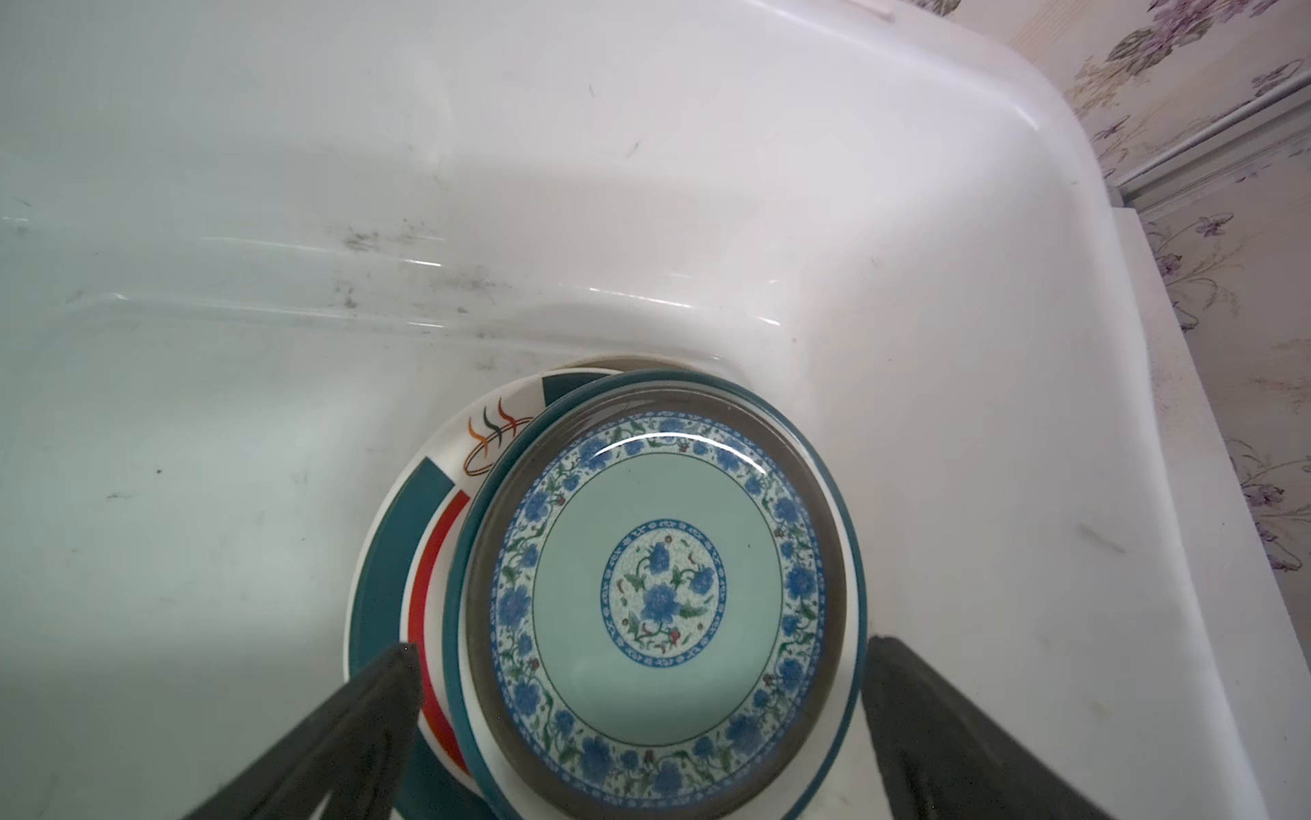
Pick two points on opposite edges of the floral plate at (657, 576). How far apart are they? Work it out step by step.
Physical span ≈ 17.8 cm
Opposite edges: (447, 598), (861, 591)
Span in pixels = √((861 - 447)² + (598 - 591)²) = 414 px
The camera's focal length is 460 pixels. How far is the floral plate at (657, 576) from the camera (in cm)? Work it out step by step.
Distance from the camera = focal length · physical span / span in pixels = 460 · 17.8 / 414 = 19.8 cm
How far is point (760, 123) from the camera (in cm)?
16.0
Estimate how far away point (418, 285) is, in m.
0.21
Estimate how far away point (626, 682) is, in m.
0.18
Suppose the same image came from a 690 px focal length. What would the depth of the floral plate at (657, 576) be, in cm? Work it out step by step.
Distance from the camera = focal length · physical span / span in pixels = 690 · 17.8 / 414 = 29.7 cm
